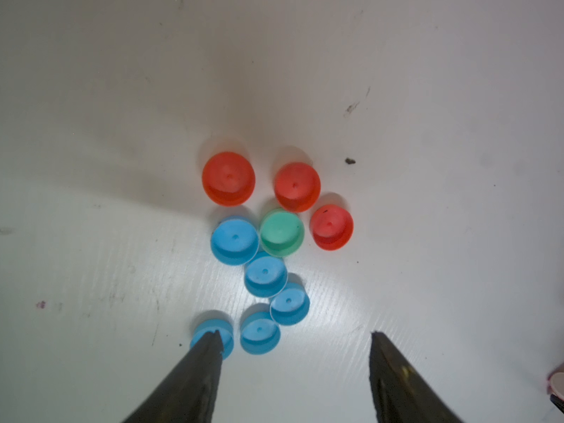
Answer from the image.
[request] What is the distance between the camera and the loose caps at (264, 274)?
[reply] 5.8 in
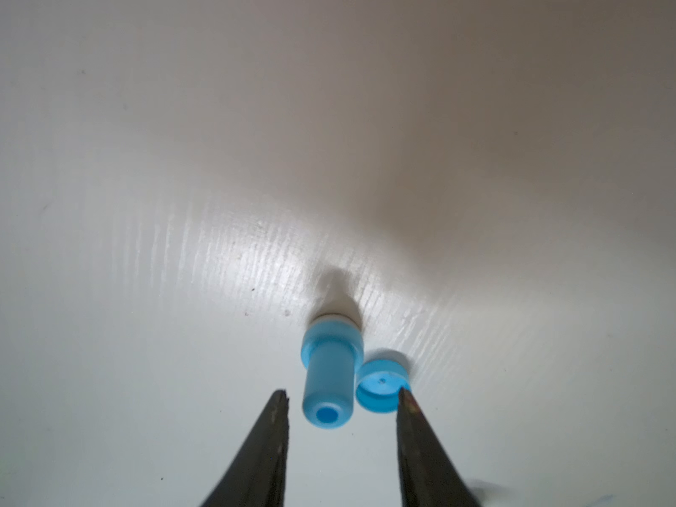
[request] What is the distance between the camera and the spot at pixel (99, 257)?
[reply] 4.3 in
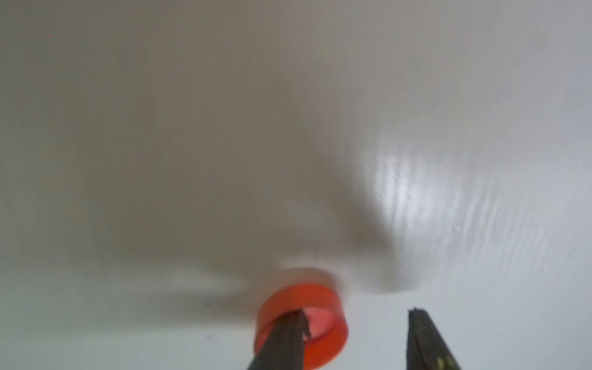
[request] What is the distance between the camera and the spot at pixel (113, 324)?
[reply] 3.9 in
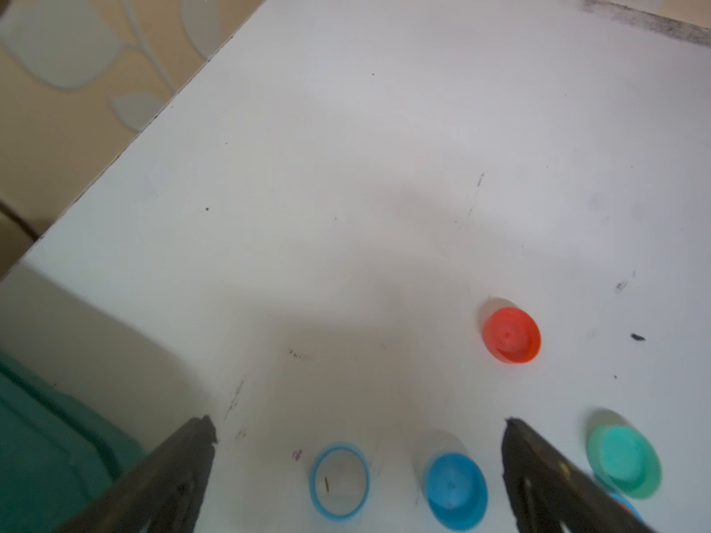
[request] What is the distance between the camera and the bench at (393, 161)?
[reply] 8.1 in
